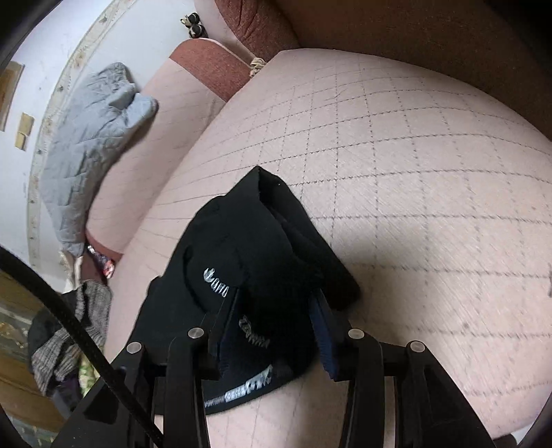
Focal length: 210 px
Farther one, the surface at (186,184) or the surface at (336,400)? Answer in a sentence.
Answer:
It's the surface at (186,184).
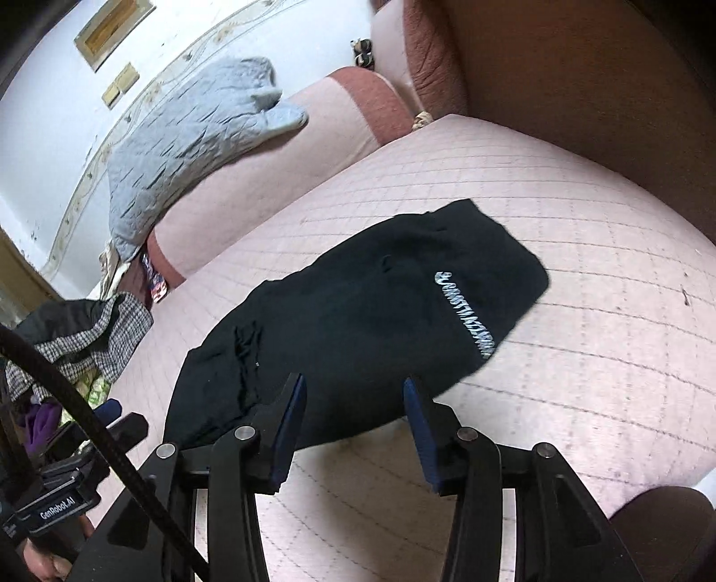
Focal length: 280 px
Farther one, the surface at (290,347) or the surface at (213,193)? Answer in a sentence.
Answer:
It's the surface at (213,193).
